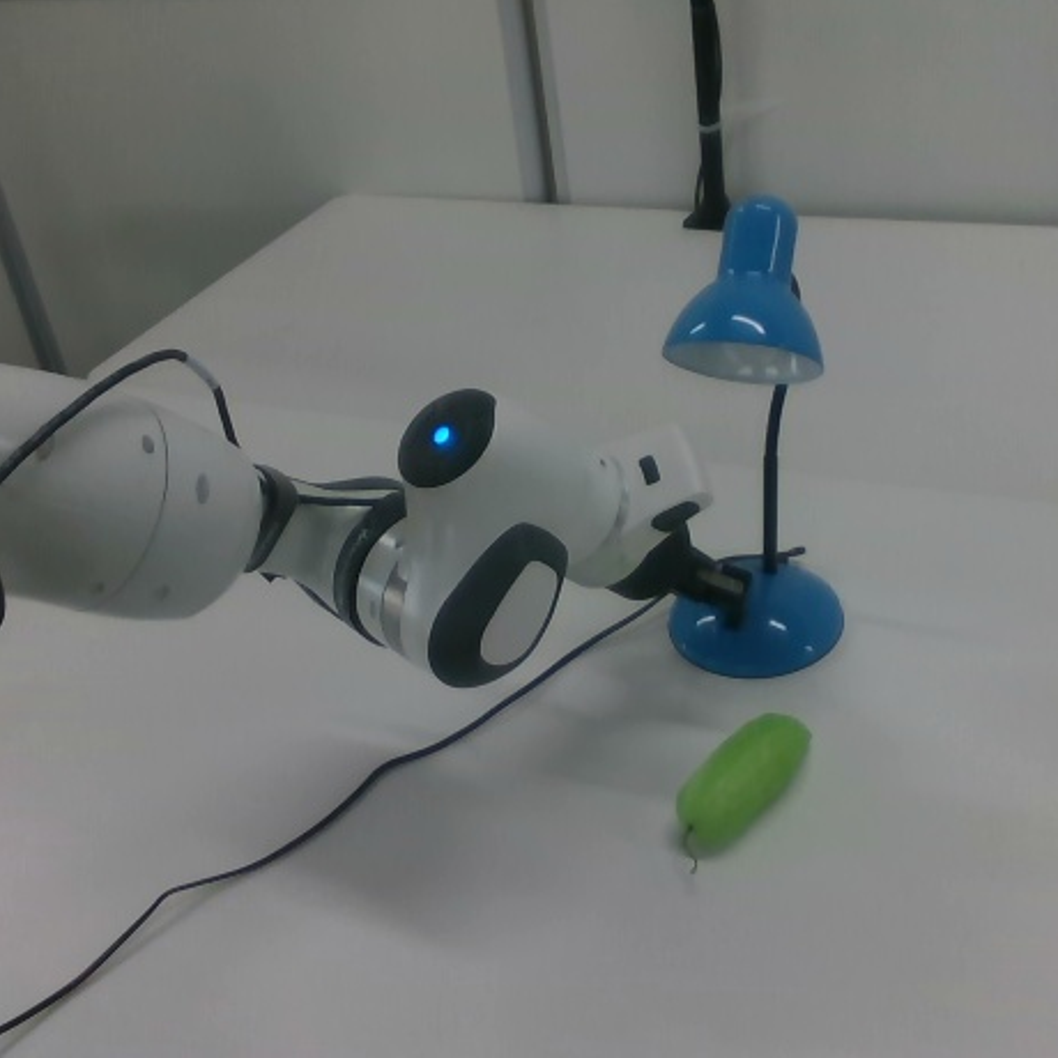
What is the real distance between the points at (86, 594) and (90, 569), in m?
0.019
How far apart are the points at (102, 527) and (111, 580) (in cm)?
3.1
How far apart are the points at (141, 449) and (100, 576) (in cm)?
6.2
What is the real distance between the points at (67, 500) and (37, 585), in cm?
4.7
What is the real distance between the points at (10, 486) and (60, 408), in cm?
4.6
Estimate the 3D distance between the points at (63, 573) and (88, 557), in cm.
1.4
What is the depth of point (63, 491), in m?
0.623
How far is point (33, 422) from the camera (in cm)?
62.0
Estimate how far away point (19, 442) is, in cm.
61.2
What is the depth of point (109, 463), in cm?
63.9
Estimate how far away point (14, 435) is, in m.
0.611
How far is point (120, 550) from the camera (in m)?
0.649
